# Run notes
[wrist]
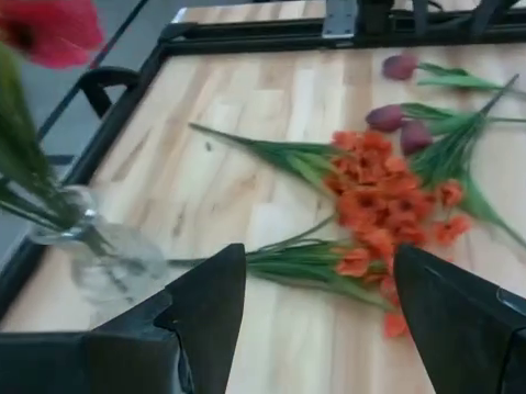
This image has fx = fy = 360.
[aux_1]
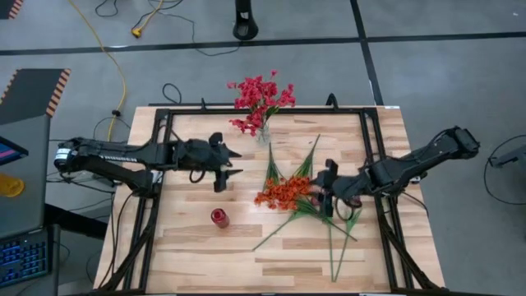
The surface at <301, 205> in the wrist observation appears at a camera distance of 0.392m.
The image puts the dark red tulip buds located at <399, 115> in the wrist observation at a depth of 0.423m.
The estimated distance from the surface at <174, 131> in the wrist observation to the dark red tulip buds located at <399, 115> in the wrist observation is 0.302m.
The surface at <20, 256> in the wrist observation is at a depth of 0.390m.
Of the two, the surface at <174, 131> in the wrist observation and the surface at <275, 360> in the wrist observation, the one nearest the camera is the surface at <275, 360> in the wrist observation.
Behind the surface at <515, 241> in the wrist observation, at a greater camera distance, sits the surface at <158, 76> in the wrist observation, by 0.290m.
